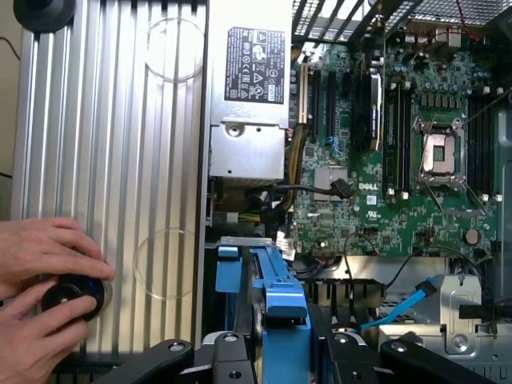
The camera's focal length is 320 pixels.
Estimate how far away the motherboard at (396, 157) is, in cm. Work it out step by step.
Physical size ≈ 30.2 cm
Edge pixels: (396, 255), (397, 34)
Size in pixels = √((397 - 396)² + (255 - 34)²) = 221 px
Depth = focal length · physical size / size in pixels = 320 · 30.2 / 221 = 43.7 cm
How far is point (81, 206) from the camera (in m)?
0.415
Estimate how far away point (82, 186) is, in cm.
41.6
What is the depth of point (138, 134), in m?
0.425
